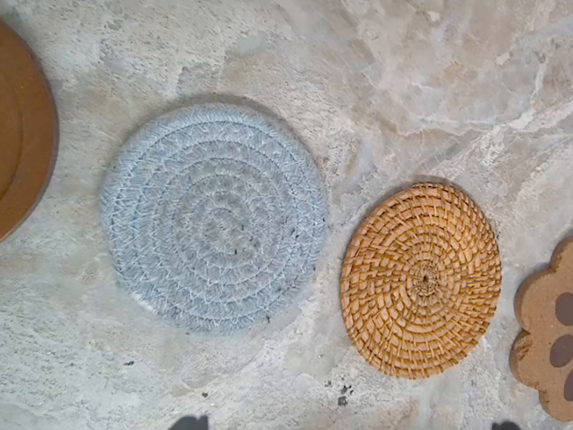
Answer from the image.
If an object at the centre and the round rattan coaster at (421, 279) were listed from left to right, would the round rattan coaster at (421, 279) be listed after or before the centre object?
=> After
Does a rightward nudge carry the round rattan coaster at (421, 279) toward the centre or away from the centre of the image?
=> Away from the centre
